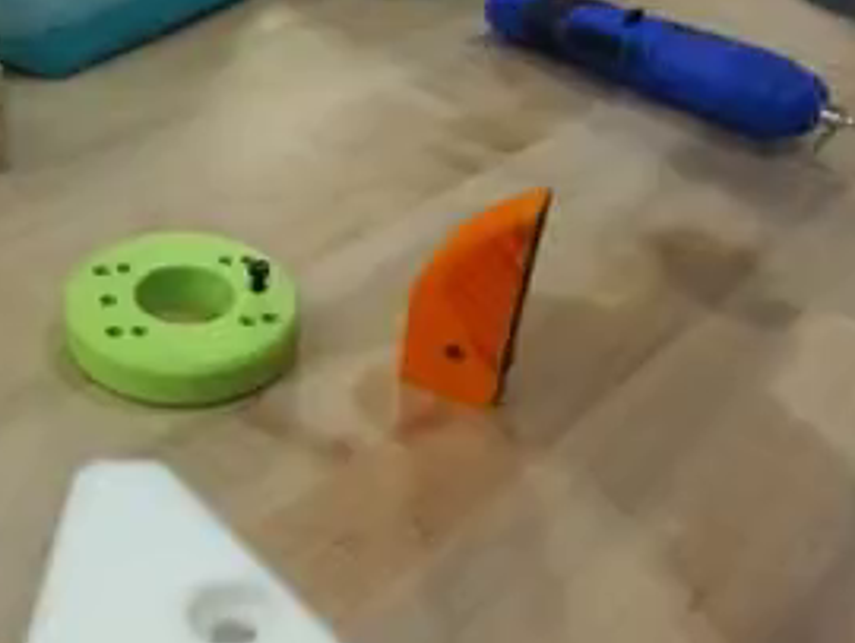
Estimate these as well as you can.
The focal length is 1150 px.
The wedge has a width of 3.9 cm.
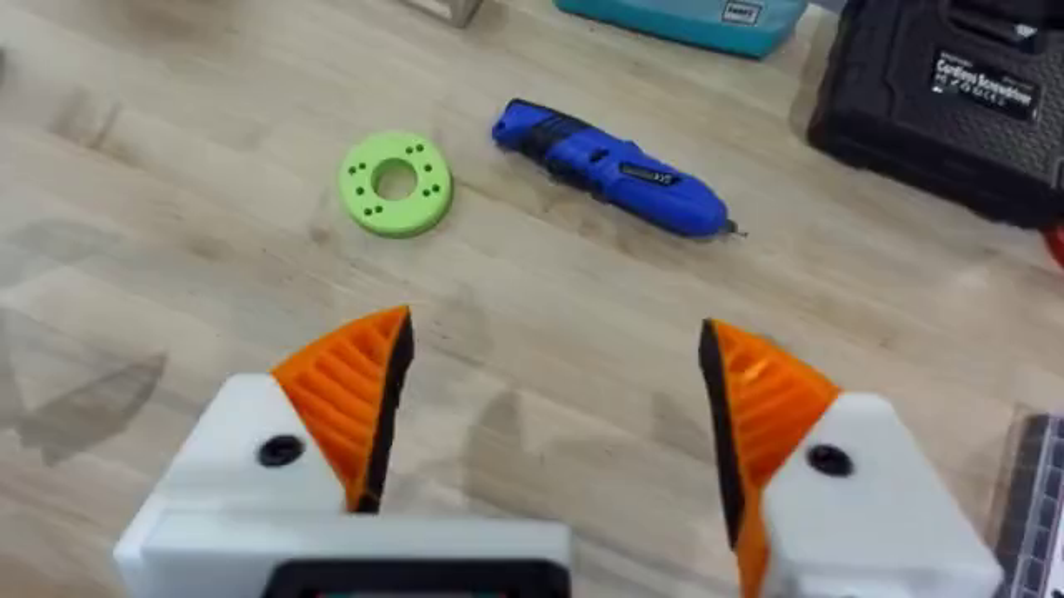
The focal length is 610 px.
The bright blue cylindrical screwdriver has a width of 5.1 cm.
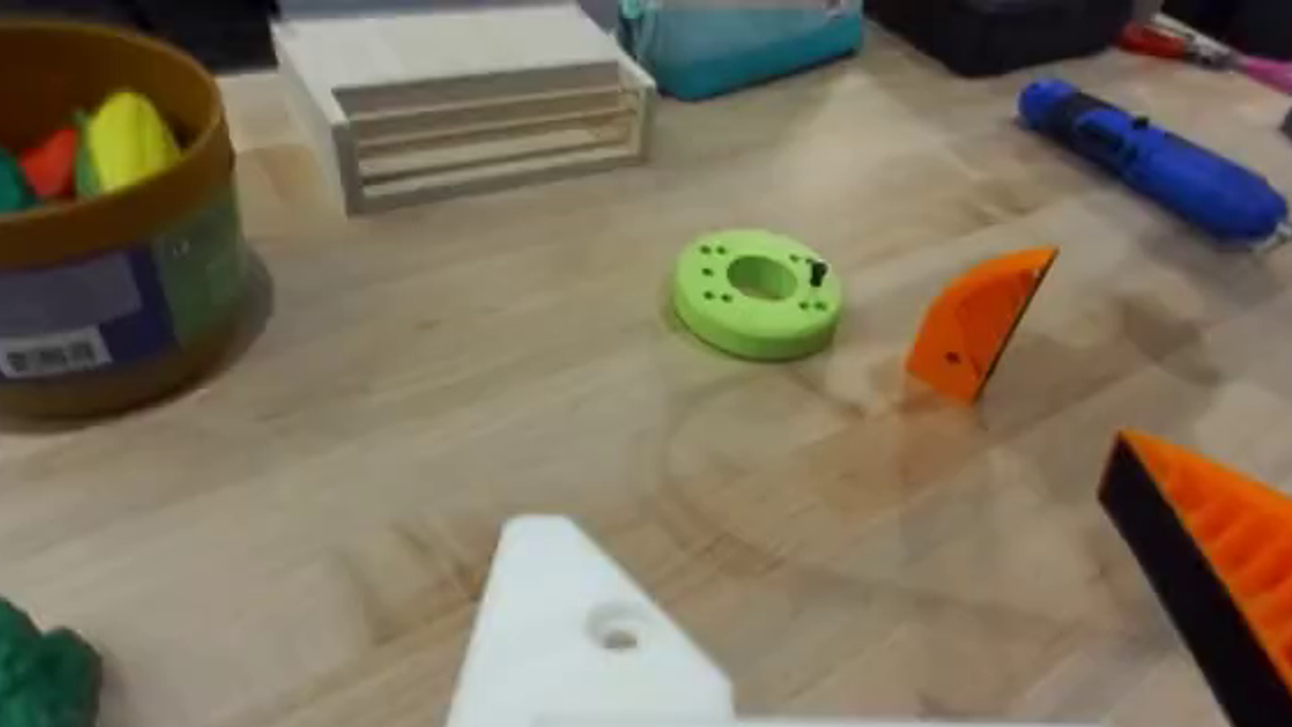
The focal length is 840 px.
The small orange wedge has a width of 3.7 cm.
